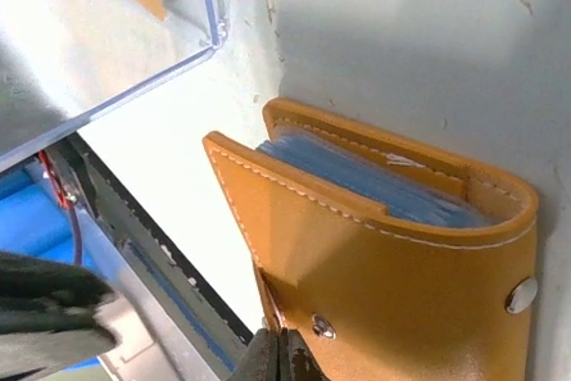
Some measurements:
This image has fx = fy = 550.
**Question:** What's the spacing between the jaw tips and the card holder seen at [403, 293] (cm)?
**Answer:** The distance separating the card holder seen at [403, 293] from the fingertips is 5.5 cm.

